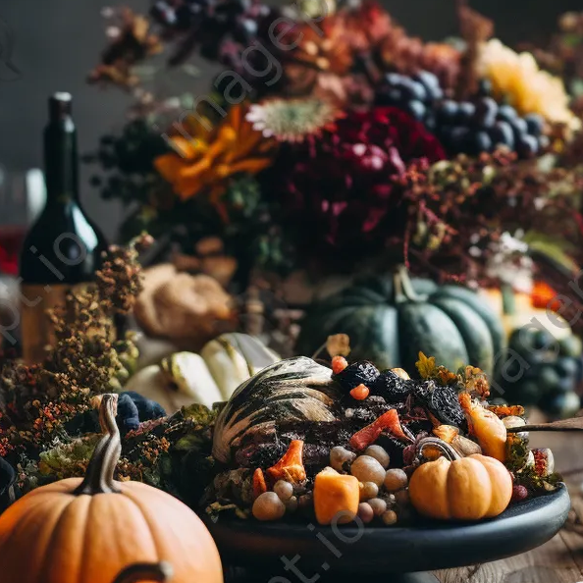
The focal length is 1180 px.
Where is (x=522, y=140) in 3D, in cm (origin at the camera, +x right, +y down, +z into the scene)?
(37, -24, 185)

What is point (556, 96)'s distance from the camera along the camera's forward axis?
1.95 meters

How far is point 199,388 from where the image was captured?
155 cm

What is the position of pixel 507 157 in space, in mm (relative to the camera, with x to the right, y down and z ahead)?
(329, -204, 1776)

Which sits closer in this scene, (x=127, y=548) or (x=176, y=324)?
(x=127, y=548)

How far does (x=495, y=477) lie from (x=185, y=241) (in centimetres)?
99

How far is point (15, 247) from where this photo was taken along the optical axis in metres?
2.38

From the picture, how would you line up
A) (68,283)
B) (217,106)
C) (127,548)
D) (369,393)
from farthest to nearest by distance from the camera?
(217,106), (68,283), (369,393), (127,548)

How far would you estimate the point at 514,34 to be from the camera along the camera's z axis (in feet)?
12.6

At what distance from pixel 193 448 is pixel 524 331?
0.84m

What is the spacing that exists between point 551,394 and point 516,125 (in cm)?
45

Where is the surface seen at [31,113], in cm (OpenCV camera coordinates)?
(-93, -64, 428)

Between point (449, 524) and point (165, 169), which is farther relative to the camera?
point (165, 169)

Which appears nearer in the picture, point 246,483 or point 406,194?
point 246,483

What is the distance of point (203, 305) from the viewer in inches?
70.7

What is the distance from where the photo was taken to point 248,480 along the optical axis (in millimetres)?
1097

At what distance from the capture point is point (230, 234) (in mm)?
1884

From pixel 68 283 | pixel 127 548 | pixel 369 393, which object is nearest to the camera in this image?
pixel 127 548

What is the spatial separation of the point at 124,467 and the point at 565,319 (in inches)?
36.3

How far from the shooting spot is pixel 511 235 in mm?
1841

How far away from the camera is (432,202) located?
5.89ft

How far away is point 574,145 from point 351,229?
403 millimetres

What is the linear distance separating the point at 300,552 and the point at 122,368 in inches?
19.2
